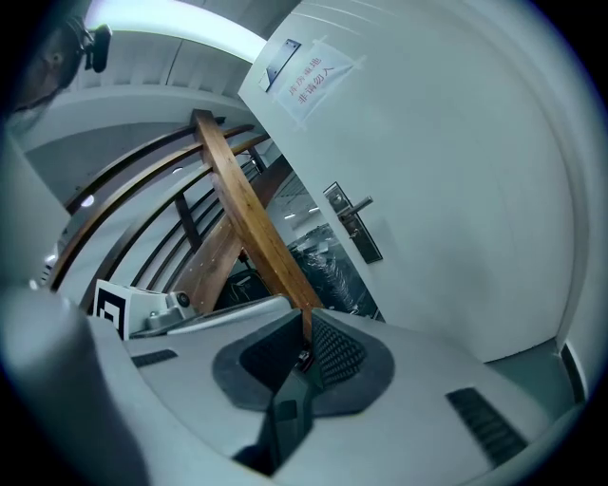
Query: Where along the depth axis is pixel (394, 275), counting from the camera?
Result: Around 47.9 centimeters.
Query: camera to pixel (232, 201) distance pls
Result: Around 72.4 centimeters.
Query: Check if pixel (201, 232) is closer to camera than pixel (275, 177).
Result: No.
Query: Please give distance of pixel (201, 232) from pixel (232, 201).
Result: Around 158.4 centimeters.
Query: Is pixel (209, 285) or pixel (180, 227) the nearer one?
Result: Pixel (209, 285).
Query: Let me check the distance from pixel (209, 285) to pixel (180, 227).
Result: Around 173.5 centimeters.
